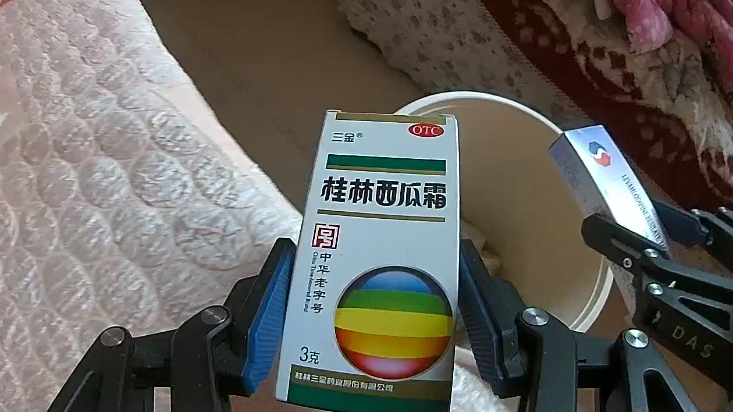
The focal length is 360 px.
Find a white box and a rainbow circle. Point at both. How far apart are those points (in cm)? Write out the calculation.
White box: pixel (367, 340), depth: about 8.8 cm
Rainbow circle: pixel (393, 319), depth: about 9.1 cm
Gap across the image: about 0.9 cm
Depth gap = 9.1 - 8.8 = 0.3 cm
Straight-line distance = sqrt(gap across the image^2 + depth gap^2) = sqrt(0.9^2 + 0.3^2) = 0.9 cm
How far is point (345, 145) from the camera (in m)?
0.12
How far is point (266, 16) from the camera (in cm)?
96.2
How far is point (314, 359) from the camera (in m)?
0.09
